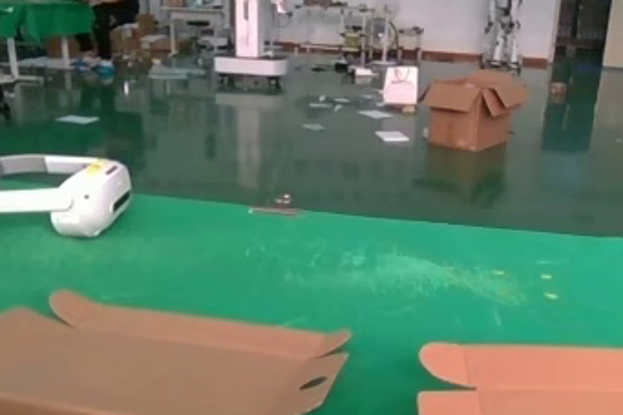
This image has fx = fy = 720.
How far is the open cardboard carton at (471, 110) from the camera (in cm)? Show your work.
True size ~ 51.8 cm
Opposite edges: (428, 110), (516, 110)
Apparent size = 516 - 428 = 88 px
Depth = focal length * true size / apparent size = 720 * 51.8 / 88 = 423.8 cm
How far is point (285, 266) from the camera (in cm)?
84.9
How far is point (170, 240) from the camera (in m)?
0.903
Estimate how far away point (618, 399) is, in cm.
50.8
